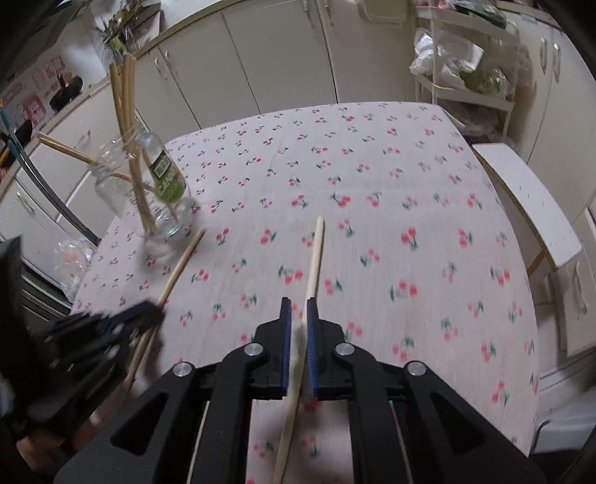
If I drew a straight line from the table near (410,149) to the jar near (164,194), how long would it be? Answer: approx. 9.9in
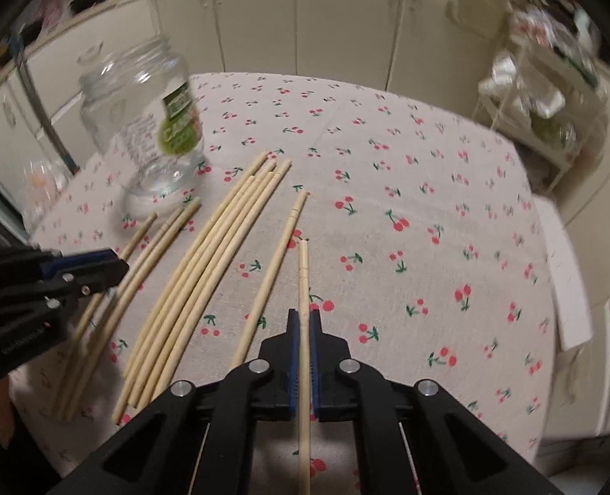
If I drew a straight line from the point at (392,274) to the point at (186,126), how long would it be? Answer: approx. 6.6in
